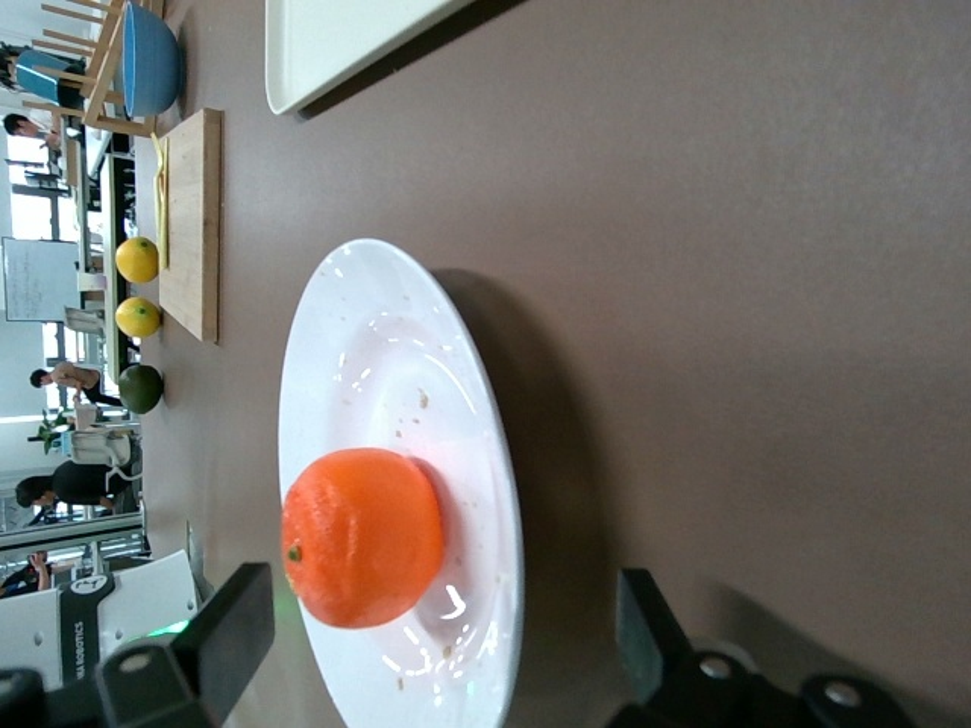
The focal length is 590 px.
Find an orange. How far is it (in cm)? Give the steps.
Position in the image: (361, 519)
Edge pixels: (362, 448), (362, 627)
Span in the image = 627 - 448 = 179 px
True span: about 7.2 cm
Depth = focal length * true span / span in the image = 590 * 7.2 / 179 = 23.7 cm
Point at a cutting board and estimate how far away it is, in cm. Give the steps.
Position in the image: (190, 279)
Edge pixels: (188, 329), (194, 114)
Span in the image = sqrt((194 - 188)^2 + (329 - 114)^2) = 215 px
True span: about 24.0 cm
Depth = focal length * true span / span in the image = 590 * 24.0 / 215 = 65.9 cm
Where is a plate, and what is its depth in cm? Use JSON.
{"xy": [383, 367], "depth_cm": 29.4}
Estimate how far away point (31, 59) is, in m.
0.926
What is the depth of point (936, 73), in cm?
11.6
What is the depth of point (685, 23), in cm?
16.1
